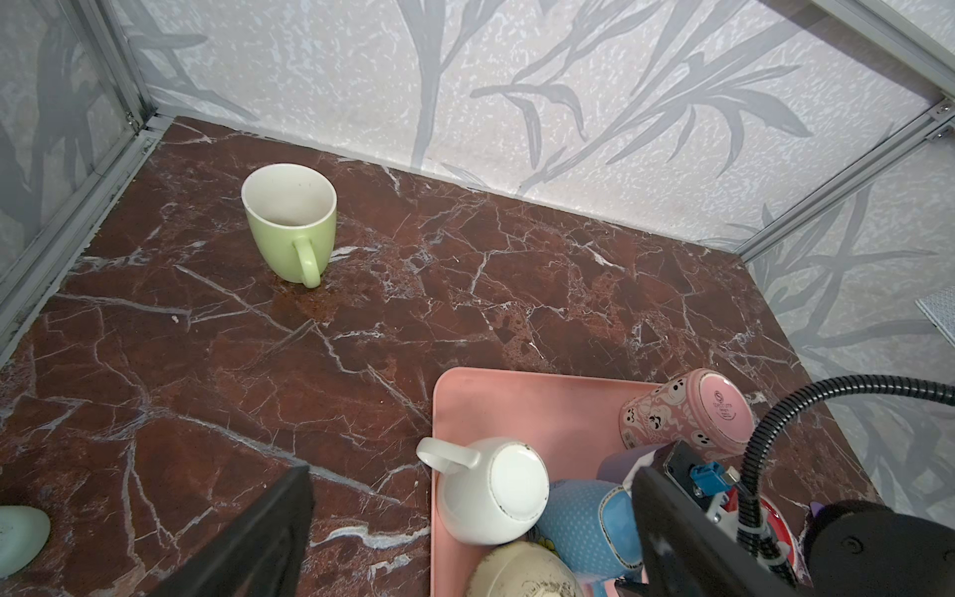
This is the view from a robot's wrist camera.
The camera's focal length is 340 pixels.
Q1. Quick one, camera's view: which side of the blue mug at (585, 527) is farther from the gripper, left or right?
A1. right

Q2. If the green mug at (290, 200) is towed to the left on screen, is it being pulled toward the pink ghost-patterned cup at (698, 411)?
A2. no

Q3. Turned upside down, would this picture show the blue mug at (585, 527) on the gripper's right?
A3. no

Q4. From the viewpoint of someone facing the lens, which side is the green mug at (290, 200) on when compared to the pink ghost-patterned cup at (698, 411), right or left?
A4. right

